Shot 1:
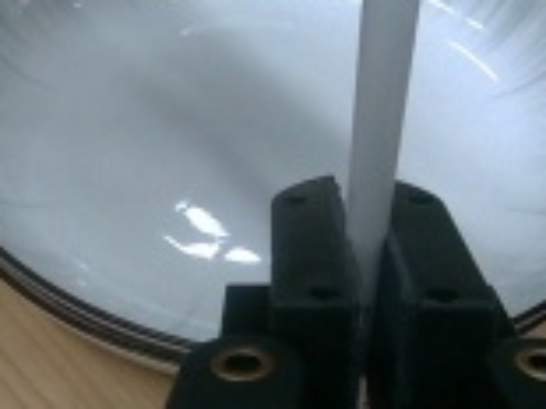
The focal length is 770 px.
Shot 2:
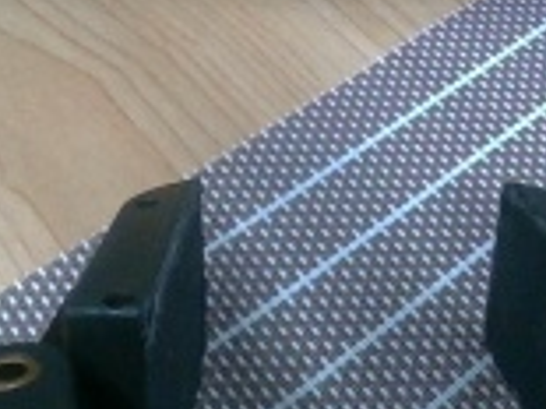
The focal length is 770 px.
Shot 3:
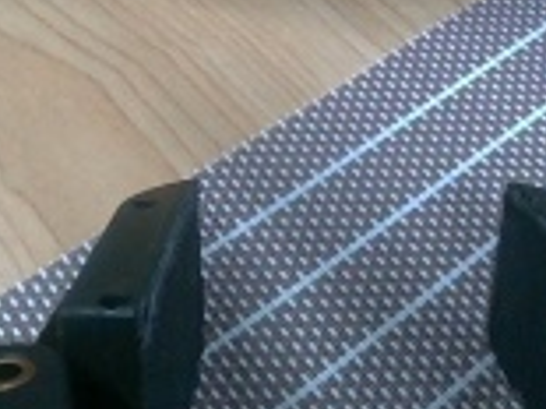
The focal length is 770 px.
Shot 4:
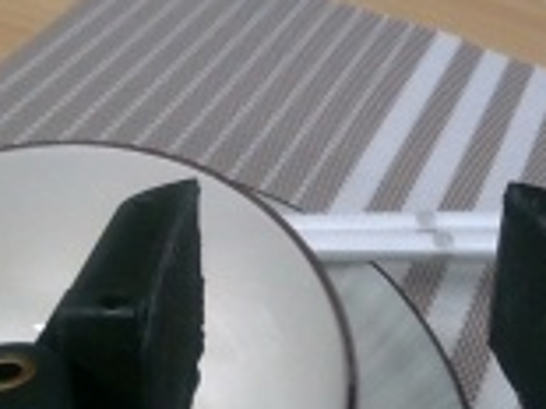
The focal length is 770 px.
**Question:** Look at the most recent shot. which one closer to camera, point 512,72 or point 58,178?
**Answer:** point 58,178

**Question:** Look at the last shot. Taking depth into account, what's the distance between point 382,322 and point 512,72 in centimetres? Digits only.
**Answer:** 17.1

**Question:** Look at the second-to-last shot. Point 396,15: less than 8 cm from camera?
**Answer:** no

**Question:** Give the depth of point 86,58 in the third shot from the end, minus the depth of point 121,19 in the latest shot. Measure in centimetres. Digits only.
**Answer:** -20.6

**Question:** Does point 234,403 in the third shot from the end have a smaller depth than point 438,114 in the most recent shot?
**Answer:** yes

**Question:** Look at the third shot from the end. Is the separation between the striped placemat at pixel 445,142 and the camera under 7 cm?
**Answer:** no

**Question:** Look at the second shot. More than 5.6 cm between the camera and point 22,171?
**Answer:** yes

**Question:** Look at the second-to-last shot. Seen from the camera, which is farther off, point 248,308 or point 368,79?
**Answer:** point 368,79

